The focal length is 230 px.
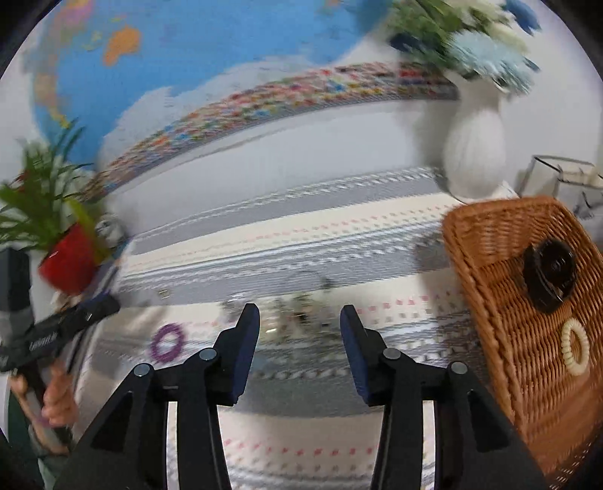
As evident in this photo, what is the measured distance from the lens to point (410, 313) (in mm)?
186

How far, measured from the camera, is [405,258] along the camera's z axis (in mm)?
229

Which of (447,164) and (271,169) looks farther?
(271,169)

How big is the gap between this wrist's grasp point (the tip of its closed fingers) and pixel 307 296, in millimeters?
102

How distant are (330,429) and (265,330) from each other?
4.49 inches

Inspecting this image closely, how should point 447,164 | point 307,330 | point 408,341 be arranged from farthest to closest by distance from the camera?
1. point 447,164
2. point 307,330
3. point 408,341

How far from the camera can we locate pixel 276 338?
0.675ft

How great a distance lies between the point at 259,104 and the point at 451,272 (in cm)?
32.3

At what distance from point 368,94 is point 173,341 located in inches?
15.98

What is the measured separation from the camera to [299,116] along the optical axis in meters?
0.291

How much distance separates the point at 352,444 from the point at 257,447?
0.075 m

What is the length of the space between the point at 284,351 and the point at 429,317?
133 mm

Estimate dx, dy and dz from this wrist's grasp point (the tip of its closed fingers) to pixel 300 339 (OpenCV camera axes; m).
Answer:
(-0.002, 0.044, 0.071)

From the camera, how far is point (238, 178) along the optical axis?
1.203ft

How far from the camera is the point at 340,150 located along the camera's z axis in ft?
1.061

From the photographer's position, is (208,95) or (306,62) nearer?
(306,62)

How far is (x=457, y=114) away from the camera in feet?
0.644

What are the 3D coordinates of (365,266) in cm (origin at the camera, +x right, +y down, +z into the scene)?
(6.8, 1.7, 23.7)

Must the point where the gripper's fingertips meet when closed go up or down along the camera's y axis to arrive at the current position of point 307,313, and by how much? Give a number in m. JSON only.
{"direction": "down", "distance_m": 0.024}

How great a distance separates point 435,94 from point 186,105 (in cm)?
37.5

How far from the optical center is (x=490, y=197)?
0.233m

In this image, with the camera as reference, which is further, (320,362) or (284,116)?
(284,116)

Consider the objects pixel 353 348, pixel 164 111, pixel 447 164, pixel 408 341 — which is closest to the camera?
pixel 353 348

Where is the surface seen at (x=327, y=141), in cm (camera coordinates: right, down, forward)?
(4.0, -16.2, 31.6)

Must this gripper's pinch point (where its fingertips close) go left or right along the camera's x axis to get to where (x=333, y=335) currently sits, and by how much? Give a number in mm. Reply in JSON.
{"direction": "right", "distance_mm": 28}

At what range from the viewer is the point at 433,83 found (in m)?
0.225

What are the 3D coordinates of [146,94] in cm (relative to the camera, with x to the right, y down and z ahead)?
(-25.3, -25.6, 24.9)
